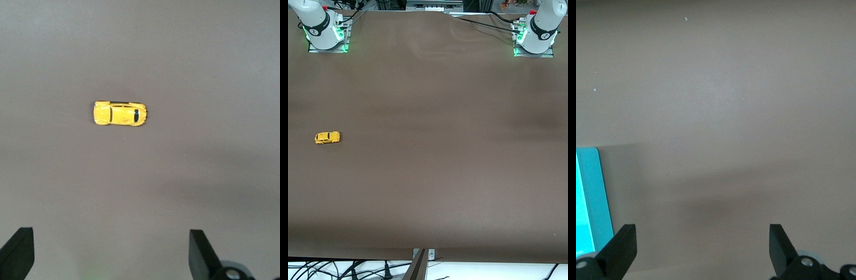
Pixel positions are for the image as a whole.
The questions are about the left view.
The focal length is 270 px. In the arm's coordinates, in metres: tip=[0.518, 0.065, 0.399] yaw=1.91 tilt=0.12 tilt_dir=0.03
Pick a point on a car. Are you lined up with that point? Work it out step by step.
Car: pixel (120, 115)
Going straight down, the gripper lands at: (130, 125)
Error right in the picture ~ -0.019 m
Error up in the picture ~ 0.022 m
Picture right, in the arm's axes = (cos(yaw), sin(yaw)) = (cos(1.91), sin(1.91)) = (-0.333, 0.943)
Picture up, in the arm's axes = (-sin(yaw), cos(yaw)) = (-0.943, -0.333)
Move = error right * picture right + error up * picture up = -0.019 * (-0.333, 0.943) + 0.022 * (-0.943, -0.333) = (-0.014, -0.025) m
New position = tip + move = (0.518, 0.065) + (-0.014, -0.025) = (0.504, 0.040) m
Length of the move = sqrt((-0.014)**2 + (-0.025)**2) = 0.029 m
Lined up (within 0.02 m)? 0.029 >= 0.02, so no
